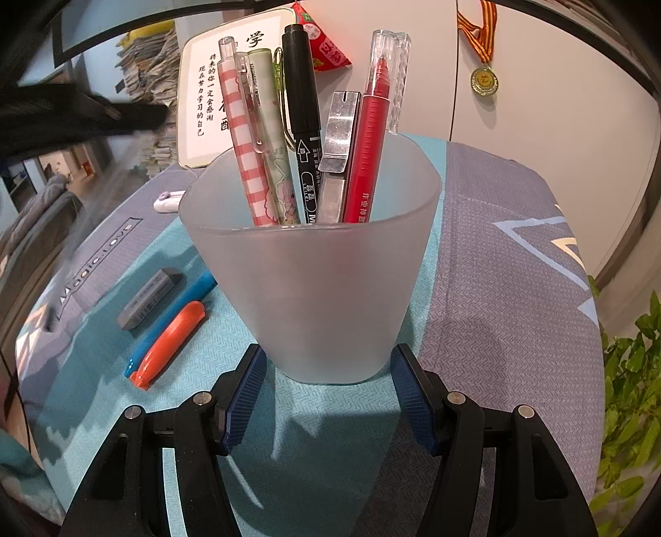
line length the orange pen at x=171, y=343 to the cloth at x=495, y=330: 0.191 m
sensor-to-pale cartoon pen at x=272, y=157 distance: 0.081 m
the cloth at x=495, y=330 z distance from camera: 0.124 m
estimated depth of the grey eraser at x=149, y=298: 0.149 m
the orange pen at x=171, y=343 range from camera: 0.127 m
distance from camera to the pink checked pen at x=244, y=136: 0.074 m
